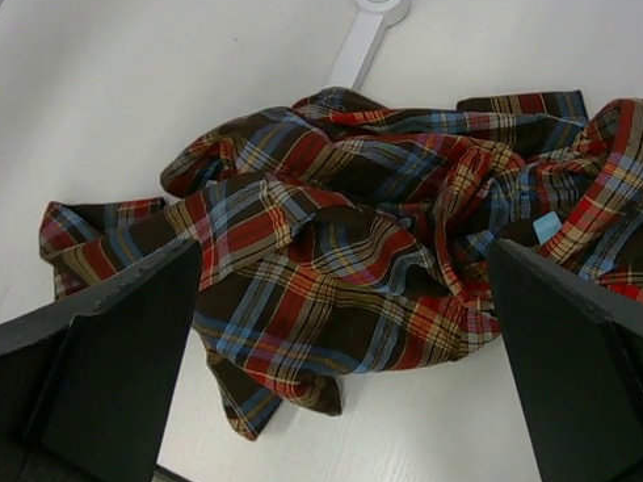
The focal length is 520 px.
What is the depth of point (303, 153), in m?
0.422
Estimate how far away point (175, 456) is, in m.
0.455
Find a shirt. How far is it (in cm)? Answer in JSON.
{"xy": [344, 216], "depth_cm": 35.9}
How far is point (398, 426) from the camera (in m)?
0.434
